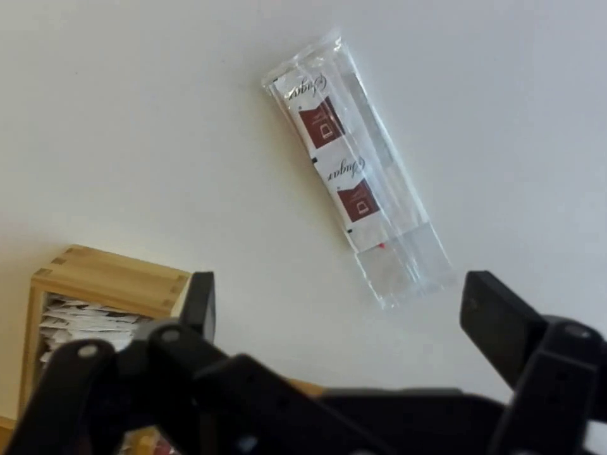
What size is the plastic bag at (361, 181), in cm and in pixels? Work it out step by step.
Real size ≈ 18.8 cm
Endpoints: (298, 54), (419, 295)
Apparent size = √((419 - 298)² + (295 - 54)²) = 270 px
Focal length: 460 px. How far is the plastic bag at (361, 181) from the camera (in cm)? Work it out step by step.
Depth = focal length · real size / apparent size = 460 · 18.8 / 270 = 32.0 cm
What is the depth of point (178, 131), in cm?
31.5
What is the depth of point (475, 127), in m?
0.297
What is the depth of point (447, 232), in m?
0.321
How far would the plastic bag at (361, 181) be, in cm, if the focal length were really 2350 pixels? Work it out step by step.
Depth = focal length · real size / apparent size = 2350 · 18.8 / 270 = 163.6 cm
